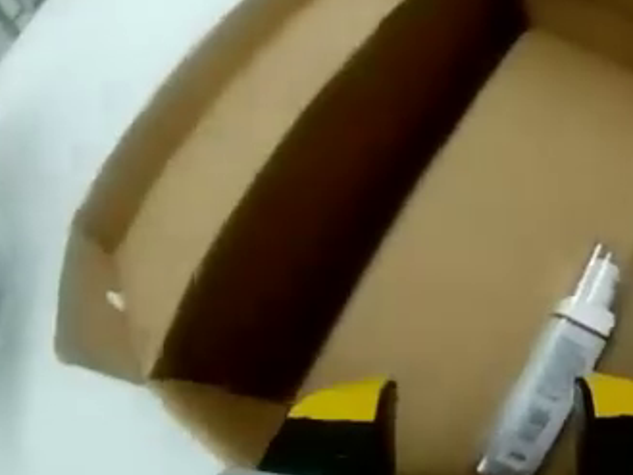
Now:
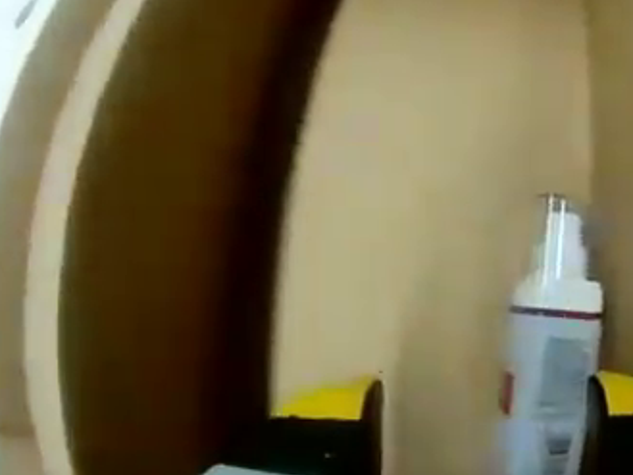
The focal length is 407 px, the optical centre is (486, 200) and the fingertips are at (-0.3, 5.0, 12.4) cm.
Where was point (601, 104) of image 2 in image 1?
out of view
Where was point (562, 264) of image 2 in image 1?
[594, 294]
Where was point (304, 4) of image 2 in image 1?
[477, 47]
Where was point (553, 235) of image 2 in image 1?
[595, 272]
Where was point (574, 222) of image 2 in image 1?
[612, 269]
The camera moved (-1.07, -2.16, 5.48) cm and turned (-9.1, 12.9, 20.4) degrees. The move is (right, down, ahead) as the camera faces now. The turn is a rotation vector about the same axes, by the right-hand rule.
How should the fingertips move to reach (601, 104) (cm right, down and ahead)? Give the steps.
Match in image 1: out of view, so can't triangulate
Depth ≈ 16.5 cm
Right of the camera ≈ 4.9 cm
Down from the camera ≈ -4.1 cm
From the fingertips = (right, down, depth) - fingertips = (4.9, -4.1, 16.5) - (-0.3, 5.0, 12.4) = (5.2, -9.1, 4.1) cm
Between the fingers? no
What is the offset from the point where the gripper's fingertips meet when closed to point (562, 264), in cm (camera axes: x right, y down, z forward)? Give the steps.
Match in image 1: (594, 294)
Lens distortion: small
With the camera's turn undone = (594, 294) rotated by (9.1, -12.9, -20.4) degrees = (514, 201)
Parallax in y = 201 - 264 = -63 px
Pixels from centre = 201 - 200 = 1 px
Depth = (focal length * move down - pixels from centre * move ahead) / parallax = (407 * (-2.16) - 1 * 5.48) / (-63) = (-879.12 - 5.48) / (-63) = -884.6 / (-63) = 14.0 cm
Right of the camera = (x - centre x) * depth / focal length = (562 - 486) * 14.0 / 407 = 2.6 cm
Down from the camera = (y - centre y) * depth / focal length = (264 - 200) * 14.0 / 407 = 2.2 cm
From the fingertips = (right, down, depth) - fingertips = (2.6, 2.2, 14.0) - (-0.3, 5.0, 12.4) = (2.9, -2.8, 1.6) cm
Between the fingers? no
